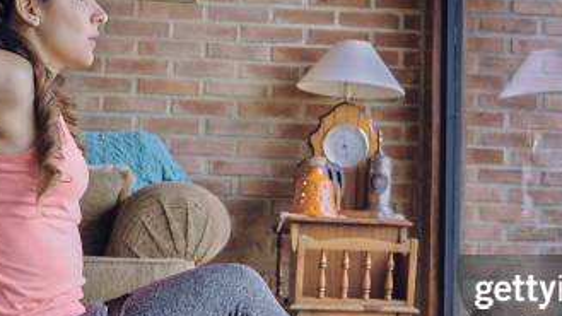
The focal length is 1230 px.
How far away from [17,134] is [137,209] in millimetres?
2366

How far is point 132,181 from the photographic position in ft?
14.1

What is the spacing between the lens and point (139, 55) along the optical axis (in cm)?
482

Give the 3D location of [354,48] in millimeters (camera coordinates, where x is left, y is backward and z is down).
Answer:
(-270, -4524, -401)

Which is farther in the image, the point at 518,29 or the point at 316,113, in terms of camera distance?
the point at 316,113

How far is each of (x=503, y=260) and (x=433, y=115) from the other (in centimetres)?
84

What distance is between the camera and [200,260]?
3897mm

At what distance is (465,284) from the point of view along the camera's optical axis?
449 cm

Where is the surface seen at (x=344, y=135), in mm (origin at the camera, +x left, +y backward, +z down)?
(-241, -4689, -85)

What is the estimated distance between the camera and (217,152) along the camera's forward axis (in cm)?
480

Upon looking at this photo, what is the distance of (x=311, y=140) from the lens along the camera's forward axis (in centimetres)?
470

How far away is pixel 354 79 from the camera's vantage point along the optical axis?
4.44 m

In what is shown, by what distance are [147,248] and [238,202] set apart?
3.27 ft

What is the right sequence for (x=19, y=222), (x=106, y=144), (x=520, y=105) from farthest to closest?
(x=106, y=144)
(x=520, y=105)
(x=19, y=222)

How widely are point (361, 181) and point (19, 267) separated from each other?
318cm

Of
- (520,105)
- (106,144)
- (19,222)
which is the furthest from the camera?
(106,144)

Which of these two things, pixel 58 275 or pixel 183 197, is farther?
pixel 183 197

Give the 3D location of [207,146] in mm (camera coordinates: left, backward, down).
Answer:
(284, -4804, -46)

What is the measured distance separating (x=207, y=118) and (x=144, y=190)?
869 mm

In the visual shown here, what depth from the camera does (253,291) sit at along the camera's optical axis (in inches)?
63.1

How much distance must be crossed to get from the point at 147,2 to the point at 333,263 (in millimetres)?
1329

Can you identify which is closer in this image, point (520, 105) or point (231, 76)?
point (520, 105)

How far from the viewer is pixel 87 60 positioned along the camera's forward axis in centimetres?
169
